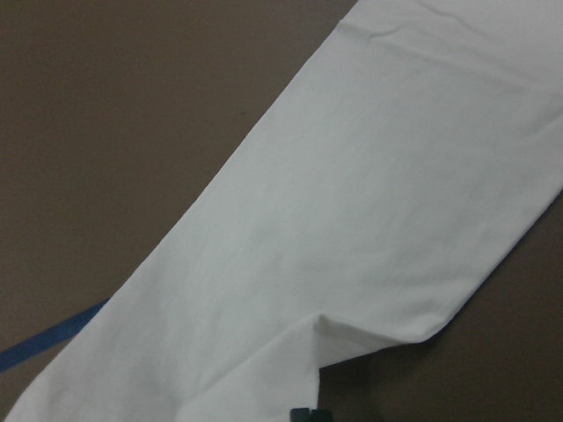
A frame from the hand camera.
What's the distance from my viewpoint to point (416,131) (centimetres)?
About 25.6 cm.
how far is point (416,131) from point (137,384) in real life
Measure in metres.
Just about 0.212 m.
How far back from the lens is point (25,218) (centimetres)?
Estimated at 24.1 cm.
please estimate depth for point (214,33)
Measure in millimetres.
Around 303 mm.
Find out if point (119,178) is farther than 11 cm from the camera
yes
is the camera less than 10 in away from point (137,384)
yes
